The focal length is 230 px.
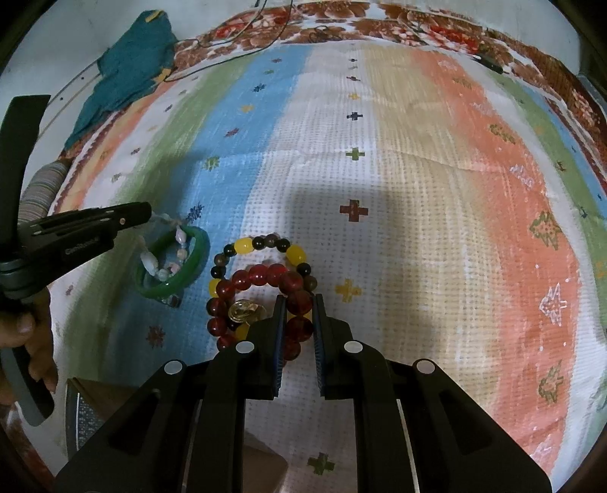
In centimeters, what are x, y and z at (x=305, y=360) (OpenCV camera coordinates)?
(0.2, 6.6, 12.6)

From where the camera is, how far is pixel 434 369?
0.061 m

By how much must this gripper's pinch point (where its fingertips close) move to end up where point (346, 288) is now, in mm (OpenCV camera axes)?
(26, -11, 11)

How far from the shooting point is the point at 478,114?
198 mm

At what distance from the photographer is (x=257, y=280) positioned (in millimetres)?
131

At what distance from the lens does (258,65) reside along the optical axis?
337 mm

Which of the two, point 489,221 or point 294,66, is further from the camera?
point 294,66

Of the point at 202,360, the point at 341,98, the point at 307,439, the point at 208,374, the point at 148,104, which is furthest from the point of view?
the point at 148,104

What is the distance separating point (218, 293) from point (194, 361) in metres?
0.056

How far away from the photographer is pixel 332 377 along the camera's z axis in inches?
2.64

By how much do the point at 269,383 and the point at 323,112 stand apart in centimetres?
24.9

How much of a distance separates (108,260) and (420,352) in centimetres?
29.2

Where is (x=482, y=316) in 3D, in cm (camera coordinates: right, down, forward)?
(11.9, 4.5, 11.5)

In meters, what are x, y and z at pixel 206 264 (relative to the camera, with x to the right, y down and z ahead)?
(-0.073, 0.013, 0.168)

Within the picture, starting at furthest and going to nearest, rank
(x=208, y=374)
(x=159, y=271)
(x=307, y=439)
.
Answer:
1. (x=159, y=271)
2. (x=307, y=439)
3. (x=208, y=374)

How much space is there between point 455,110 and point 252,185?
0.847ft

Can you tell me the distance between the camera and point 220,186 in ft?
0.656

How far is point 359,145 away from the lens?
7.45 inches

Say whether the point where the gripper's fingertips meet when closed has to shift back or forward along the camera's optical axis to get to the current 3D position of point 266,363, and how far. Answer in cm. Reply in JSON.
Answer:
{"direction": "back", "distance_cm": 5.7}

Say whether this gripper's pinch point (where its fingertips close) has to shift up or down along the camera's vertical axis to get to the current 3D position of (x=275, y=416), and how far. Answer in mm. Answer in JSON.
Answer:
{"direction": "down", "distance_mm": 66}

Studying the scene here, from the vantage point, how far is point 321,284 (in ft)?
0.474

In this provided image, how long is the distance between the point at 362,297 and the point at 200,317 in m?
0.112

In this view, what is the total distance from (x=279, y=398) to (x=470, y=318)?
130mm

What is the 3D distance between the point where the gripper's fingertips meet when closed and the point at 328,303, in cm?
1.7

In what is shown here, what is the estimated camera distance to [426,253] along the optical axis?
0.140 meters

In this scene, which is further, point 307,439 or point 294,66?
point 294,66
